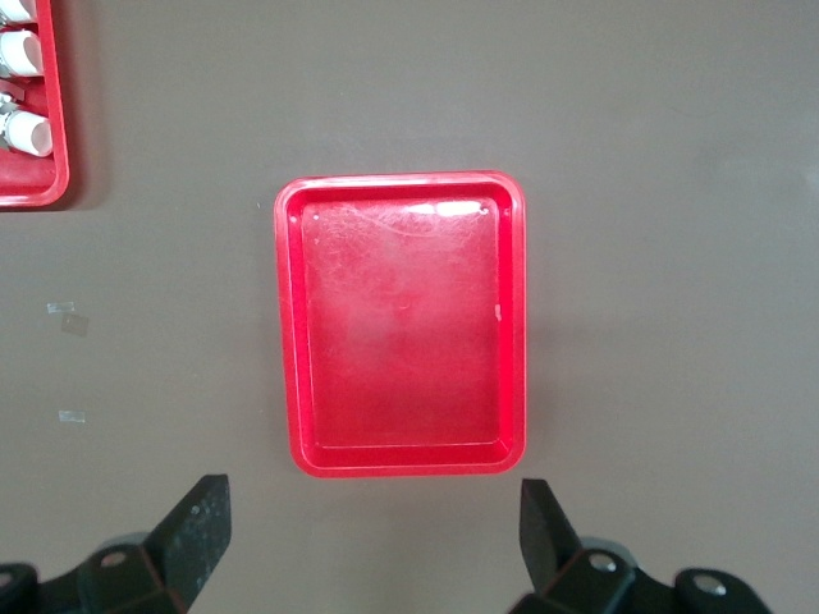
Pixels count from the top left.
(1) What move in the plane at right angles to the fingers makes the tool tip face the tray at (402,267) head-on? Answer in mm.
Solution: Shift 3 millimetres right and 60 millimetres up.
(2) Looking down the gripper's axis, how far ahead of the tips is the tray at (402,267)? Answer in mm.
Solution: 403 millimetres more.
